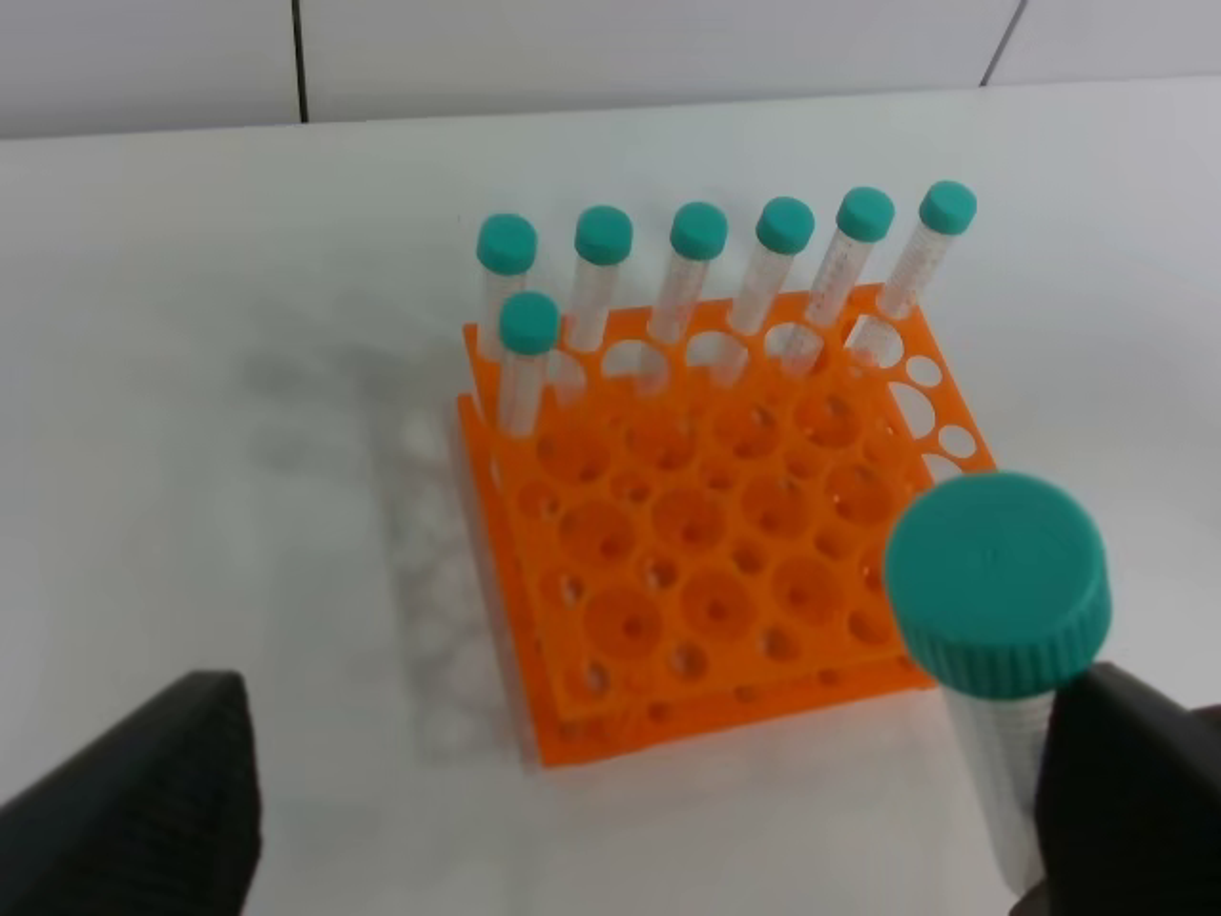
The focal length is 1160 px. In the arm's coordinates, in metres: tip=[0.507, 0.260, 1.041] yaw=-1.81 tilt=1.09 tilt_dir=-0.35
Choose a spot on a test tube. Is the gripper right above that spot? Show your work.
Test tube: pixel (506, 249)
Spot straight below the gripper: below the image
Offset right in the image ≈ -0.009 m
Offset up in the image ≈ 0.265 m
Image right, in the arm's axes = (cos(yaw), sin(yaw)) = (cos(-1.81), sin(-1.81)) = (-0.237, -0.972)
Image up, in the arm's axes = (-sin(yaw), cos(yaw)) = (0.972, -0.237)
Move = offset right × image right + offset up × image up = -0.009 × (-0.237, -0.972) + 0.265 × (0.972, -0.237) = (0.260, -0.054) m
Goal = tip + move = (0.507, 0.260) + (0.260, -0.054) = (0.767, 0.206) m
Length of the move = √(0.260² + (-0.054)²) = 0.266 m
Lined up (within 0.02 m)? 0.266 ≥ 0.02, so no
